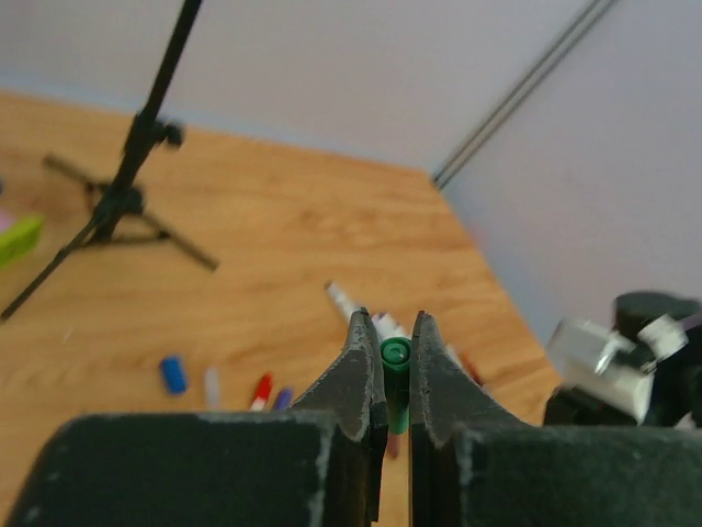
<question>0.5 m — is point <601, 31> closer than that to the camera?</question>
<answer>no</answer>
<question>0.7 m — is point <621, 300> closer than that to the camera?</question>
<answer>yes</answer>
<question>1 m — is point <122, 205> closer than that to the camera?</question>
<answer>yes</answer>
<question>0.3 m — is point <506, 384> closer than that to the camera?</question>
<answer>no</answer>
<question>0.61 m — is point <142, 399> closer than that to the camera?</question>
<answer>yes</answer>
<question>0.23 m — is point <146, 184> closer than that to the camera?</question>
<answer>no</answer>
